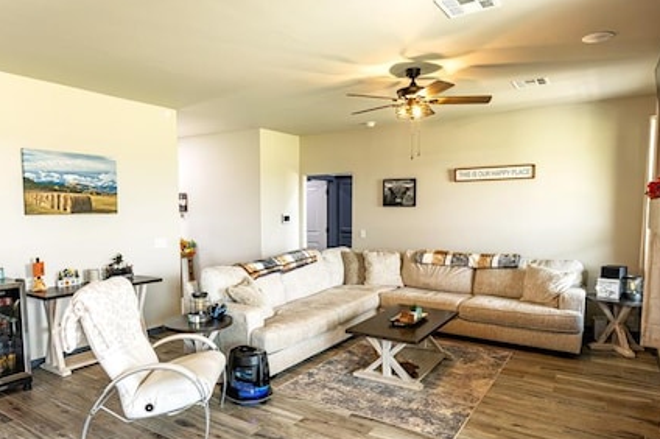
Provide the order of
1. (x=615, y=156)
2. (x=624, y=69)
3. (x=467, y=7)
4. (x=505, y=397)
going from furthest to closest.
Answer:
(x=615, y=156), (x=624, y=69), (x=505, y=397), (x=467, y=7)

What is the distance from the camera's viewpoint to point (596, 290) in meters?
4.79

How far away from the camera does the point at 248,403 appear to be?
327cm

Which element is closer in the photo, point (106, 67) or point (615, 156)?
point (106, 67)

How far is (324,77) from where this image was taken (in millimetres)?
4156

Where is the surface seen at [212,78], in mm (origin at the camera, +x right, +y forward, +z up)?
(-1087, 4119, 1286)

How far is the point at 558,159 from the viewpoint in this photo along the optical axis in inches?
219

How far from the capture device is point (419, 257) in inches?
234

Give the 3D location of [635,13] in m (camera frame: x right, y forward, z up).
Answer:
(1.91, 2.97, 1.28)

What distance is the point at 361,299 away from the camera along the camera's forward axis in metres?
5.15

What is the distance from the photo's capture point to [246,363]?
10.9 feet

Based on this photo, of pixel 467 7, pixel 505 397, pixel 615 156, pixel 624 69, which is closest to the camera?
pixel 467 7

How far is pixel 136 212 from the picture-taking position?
16.3 feet

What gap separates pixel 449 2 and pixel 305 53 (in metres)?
1.19

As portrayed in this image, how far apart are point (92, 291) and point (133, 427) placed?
0.98 meters

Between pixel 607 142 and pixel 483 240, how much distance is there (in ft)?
5.81

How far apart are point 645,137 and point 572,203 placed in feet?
3.19

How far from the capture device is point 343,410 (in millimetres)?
3221

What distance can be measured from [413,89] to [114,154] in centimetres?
317

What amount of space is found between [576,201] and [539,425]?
3.29 meters

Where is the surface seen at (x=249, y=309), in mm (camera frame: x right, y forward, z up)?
(-726, 3938, -807)

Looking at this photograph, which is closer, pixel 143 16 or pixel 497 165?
pixel 143 16

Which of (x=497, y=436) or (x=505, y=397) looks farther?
(x=505, y=397)
